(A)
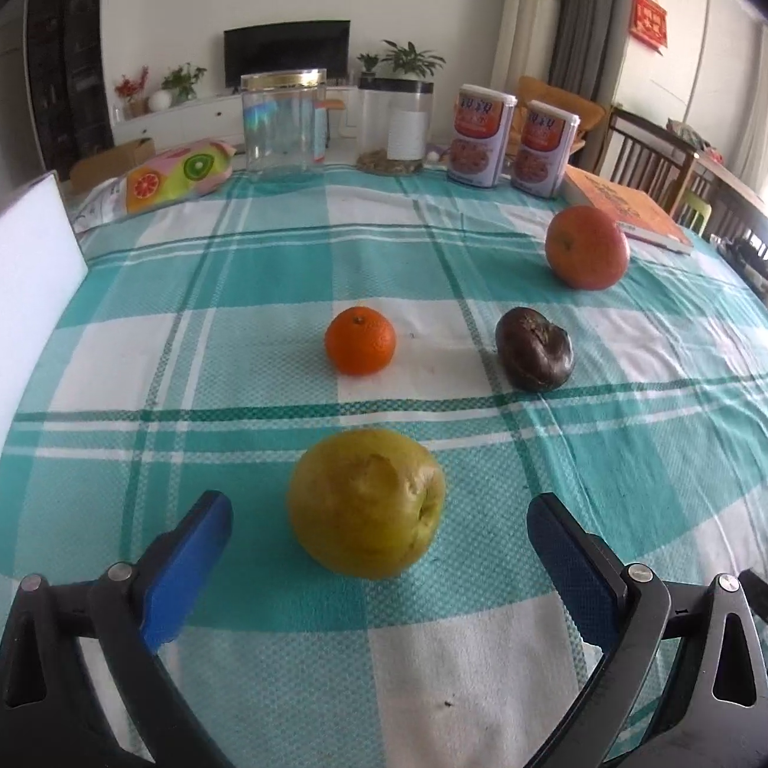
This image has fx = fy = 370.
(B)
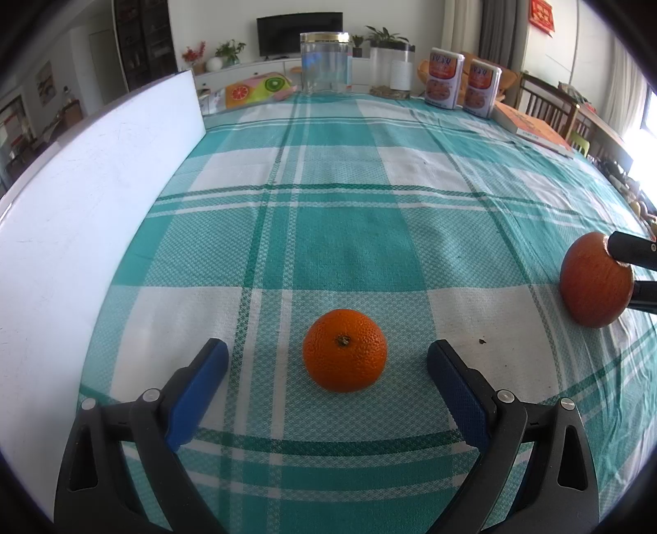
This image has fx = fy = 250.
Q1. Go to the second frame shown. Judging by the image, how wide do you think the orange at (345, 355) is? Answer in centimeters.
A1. 3.3 cm

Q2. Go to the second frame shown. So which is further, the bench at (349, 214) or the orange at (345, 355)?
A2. The bench

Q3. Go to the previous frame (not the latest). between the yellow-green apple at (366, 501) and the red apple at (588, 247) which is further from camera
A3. The red apple

